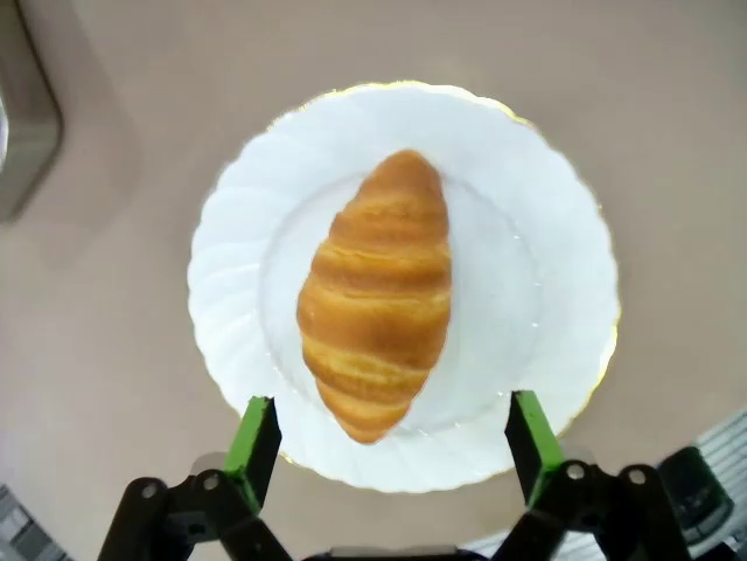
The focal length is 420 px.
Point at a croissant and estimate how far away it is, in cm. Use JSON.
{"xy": [375, 298], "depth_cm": 16.5}
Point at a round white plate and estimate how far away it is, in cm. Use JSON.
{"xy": [535, 309], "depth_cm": 19.5}
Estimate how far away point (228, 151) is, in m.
0.198
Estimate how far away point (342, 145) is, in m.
0.180
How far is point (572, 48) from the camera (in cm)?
16.0
